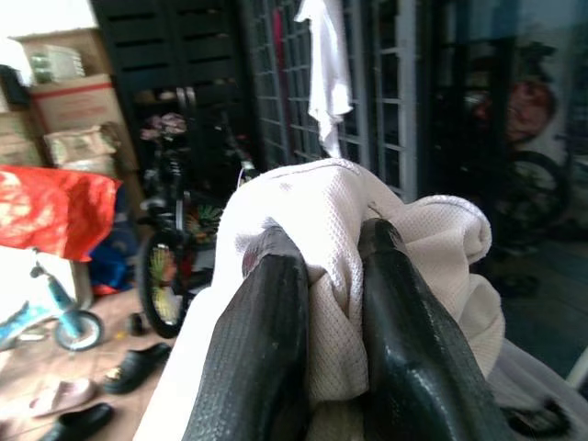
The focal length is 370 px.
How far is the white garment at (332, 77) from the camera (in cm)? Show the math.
Real size: about 11.3 cm
Endpoints: (310, 80), (349, 75)
Size in the image = sqrt((349 - 310)^2 + (80 - 75)^2) = 39 px
Depth = focal length * real size / size in the image = 370 * 11.3 / 39 = 107.2 cm
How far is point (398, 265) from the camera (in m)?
0.068
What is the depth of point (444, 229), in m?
0.102
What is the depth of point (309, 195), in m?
0.081
